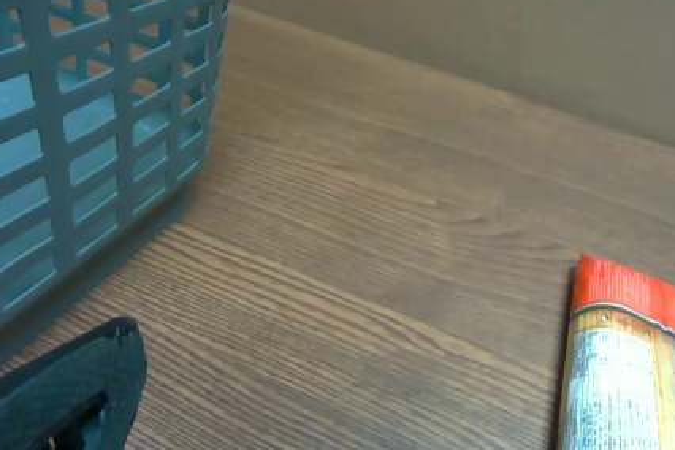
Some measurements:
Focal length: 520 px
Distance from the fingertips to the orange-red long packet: 222 mm.
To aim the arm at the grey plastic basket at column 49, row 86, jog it 126 mm to the left and 18 mm up.
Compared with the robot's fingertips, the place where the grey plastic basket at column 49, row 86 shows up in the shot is higher.
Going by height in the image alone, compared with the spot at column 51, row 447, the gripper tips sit higher.
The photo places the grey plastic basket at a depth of 181 mm.
